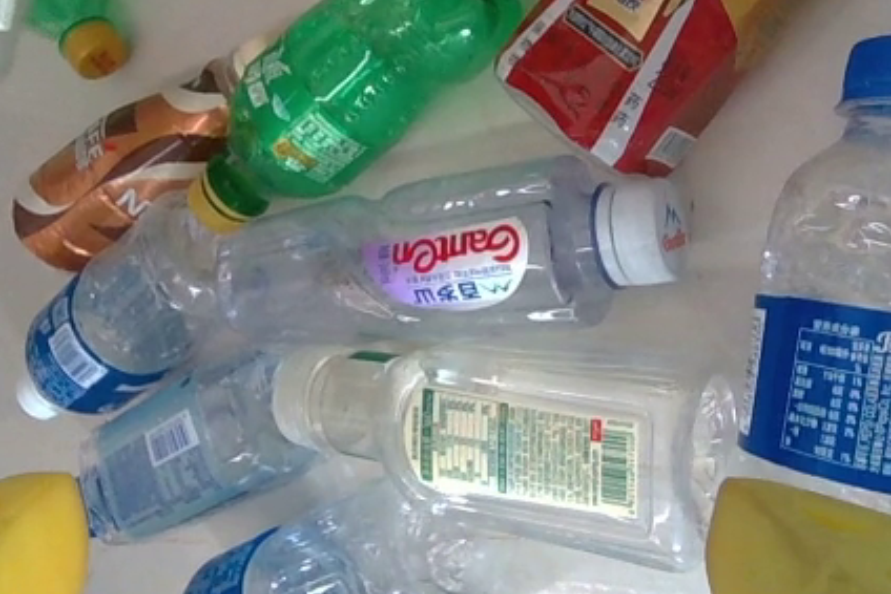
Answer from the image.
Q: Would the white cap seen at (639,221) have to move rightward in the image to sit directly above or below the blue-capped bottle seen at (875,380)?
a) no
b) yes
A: b)
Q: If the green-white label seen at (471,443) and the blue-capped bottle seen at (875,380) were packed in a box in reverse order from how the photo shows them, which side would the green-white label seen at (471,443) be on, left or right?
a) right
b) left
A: a)
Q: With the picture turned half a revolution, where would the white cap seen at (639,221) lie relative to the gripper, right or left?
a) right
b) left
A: b)
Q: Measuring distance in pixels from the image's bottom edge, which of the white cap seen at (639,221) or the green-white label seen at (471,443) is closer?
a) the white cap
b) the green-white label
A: b)
